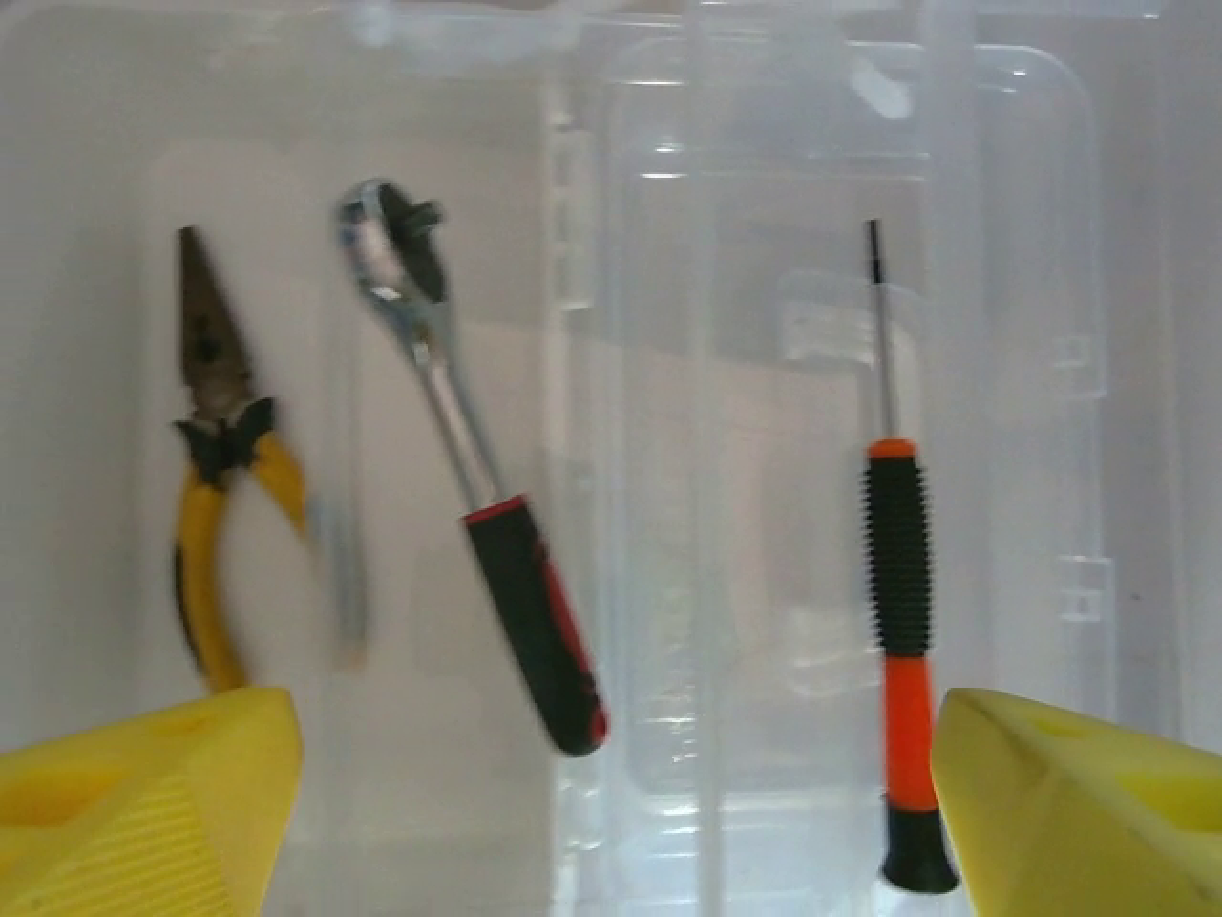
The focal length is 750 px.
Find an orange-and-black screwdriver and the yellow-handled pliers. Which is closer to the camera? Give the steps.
Orange-and-black screwdriver: pixel (898, 514), depth ~ 16.0 cm
Yellow-handled pliers: pixel (231, 425), depth ~ 25.2 cm
Compare the depths: 16.0 < 25.2
Closer: orange-and-black screwdriver
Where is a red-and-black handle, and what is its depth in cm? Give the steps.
Location: (510, 549)
Edges: (495, 506), (586, 753)
Apparent span = sqrt((586 - 495)**2 + (753 - 506)**2) = 263 px
True span ~ 6.5 cm
Depth = focal length * true span / apparent span = 750 * 6.5 / 263 = 18.5 cm
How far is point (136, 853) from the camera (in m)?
0.064
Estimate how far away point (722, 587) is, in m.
0.272
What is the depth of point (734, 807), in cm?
27.1
